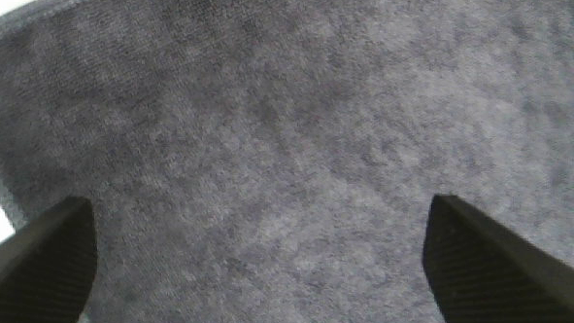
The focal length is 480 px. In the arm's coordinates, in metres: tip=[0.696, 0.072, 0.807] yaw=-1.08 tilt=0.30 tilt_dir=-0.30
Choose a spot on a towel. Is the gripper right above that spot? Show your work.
Towel: at (273, 108)
Going straight down, the gripper lands at: (217, 153)
Offset right in the image ≈ 0.023 m
Offset up in the image ≈ 0.018 m
Image right, in the arm's axes = (cos(yaw), sin(yaw)) = (cos(-1.08), sin(-1.08)) = (0.471, -0.882)
Image up, in the arm's axes = (-sin(yaw), cos(yaw)) = (0.882, 0.471)
Move = offset right × image right + offset up × image up = 0.023 × (0.471, -0.882) + 0.018 × (0.882, 0.471) = (0.027, -0.012) m
Goal = tip + move = (0.696, 0.072) + (0.027, -0.012) = (0.723, 0.060) m
Length of the move = √(0.027² + (-0.012)²) = 0.030 m
Lined up (within 0.02 m)? 0.030 ≥ 0.02, so no
